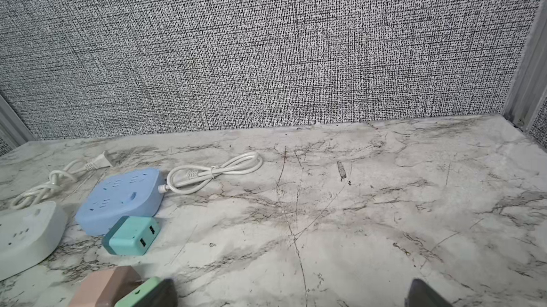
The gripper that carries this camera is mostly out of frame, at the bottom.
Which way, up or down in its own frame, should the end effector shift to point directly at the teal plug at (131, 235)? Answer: down
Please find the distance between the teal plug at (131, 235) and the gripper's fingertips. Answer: 265 mm
